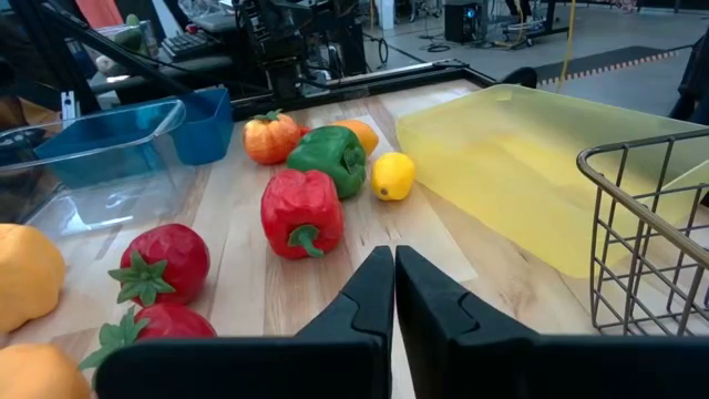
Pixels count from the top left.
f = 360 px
Which way, left or right in the camera view, would the red tomato at (171, 243) need to slide to close the horizontal gap with the green pepper at (328, 151)?
Answer: right
Scanning the picture left to right like English text, which would you reach first, the red tomato at (171, 243) or the green pepper at (328, 151)?
Answer: the red tomato
